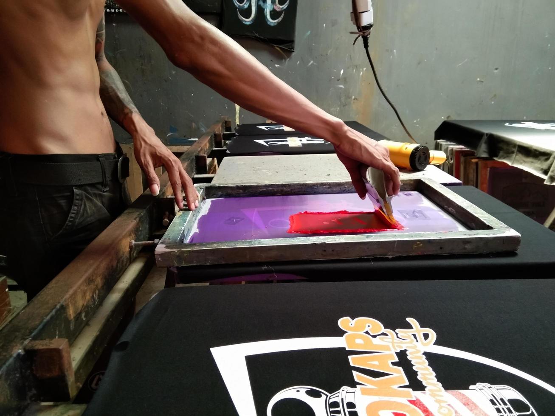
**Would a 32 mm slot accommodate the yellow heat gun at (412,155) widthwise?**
no

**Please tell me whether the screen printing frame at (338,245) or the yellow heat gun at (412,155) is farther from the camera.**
I think the yellow heat gun.

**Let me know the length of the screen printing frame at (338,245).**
61.4 cm.

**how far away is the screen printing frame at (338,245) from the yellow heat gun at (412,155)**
63.2 cm or so.

